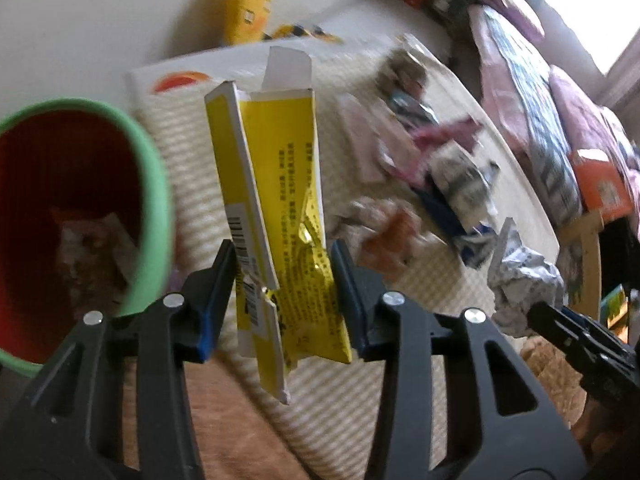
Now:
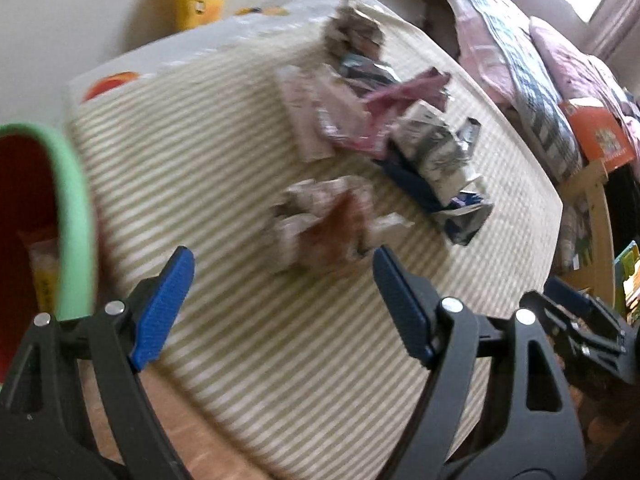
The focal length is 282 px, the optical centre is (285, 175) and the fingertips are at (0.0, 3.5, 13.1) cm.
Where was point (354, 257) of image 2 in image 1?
[402, 265]
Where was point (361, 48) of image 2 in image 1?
[407, 87]
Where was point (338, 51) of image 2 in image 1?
[387, 88]
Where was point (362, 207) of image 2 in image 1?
[413, 225]
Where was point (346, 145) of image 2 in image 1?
[392, 173]
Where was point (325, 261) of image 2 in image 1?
[376, 266]
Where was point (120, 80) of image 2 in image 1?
[190, 79]
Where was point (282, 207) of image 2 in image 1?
[345, 218]
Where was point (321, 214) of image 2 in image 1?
[377, 228]
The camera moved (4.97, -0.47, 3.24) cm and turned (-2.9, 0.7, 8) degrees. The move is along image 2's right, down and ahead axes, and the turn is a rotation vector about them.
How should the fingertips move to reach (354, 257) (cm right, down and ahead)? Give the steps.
Match in image 1: (402, 265)
Lens distortion: too large to triangulate
Estimated depth ~ 16.4 cm
Right of the camera ~ 4.3 cm
Down from the camera ~ 5.0 cm
From the fingertips = (right, down, depth) - fingertips = (4.3, 5.0, 16.4) - (0.0, 3.5, 13.1) = (4.3, 1.5, 3.3) cm
Would the fingertips close on that exact spot? no
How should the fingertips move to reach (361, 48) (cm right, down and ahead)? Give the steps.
Match in image 1: (407, 87)
Lens distortion: too large to triangulate
Estimated depth ~ 28.8 cm
Right of the camera ~ 8.6 cm
Down from the camera ~ -14.5 cm
From the fingertips = (right, down, depth) - fingertips = (8.6, -14.5, 28.8) - (0.0, 3.5, 13.1) = (8.6, -18.0, 15.7) cm
Would the fingertips close on that exact spot? no
